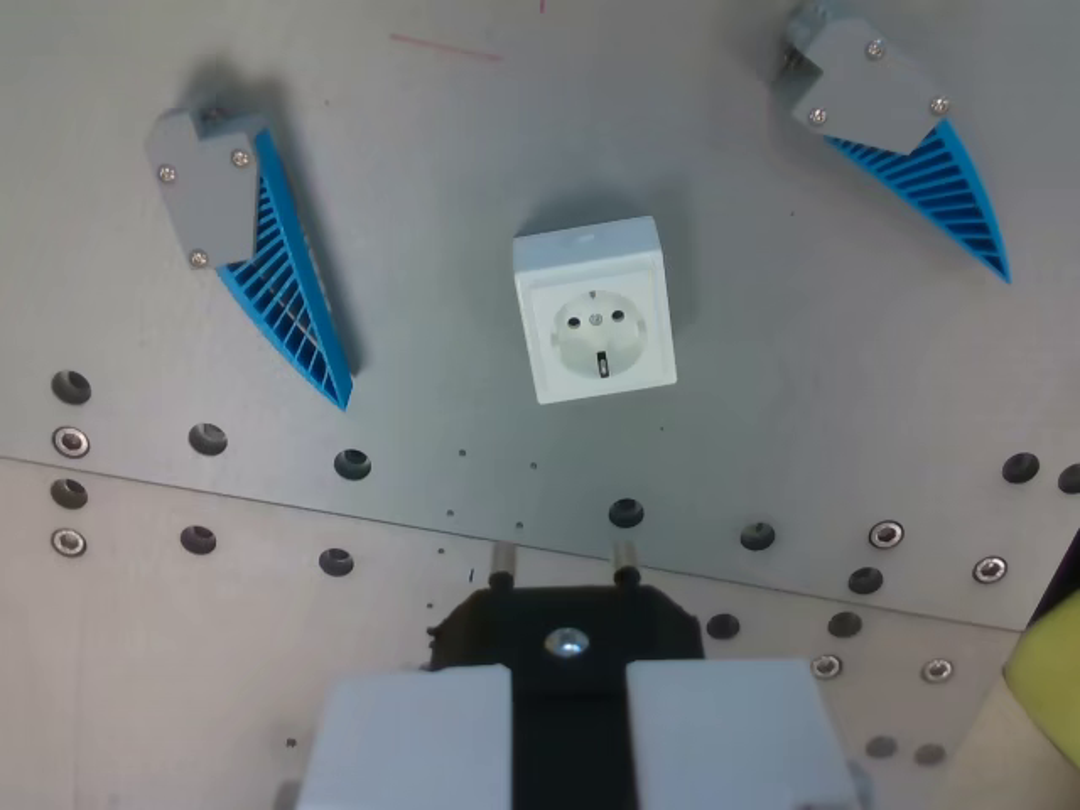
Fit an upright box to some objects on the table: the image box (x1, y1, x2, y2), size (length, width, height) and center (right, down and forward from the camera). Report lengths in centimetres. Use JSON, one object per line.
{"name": "white power socket", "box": [513, 218, 677, 403], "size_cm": [6.3, 6.0, 5.1], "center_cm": [2.4, -4.4, 44.1]}

